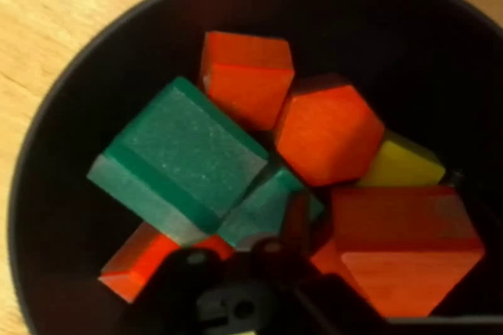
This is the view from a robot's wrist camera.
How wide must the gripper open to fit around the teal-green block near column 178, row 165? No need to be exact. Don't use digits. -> Forty-one millimetres.
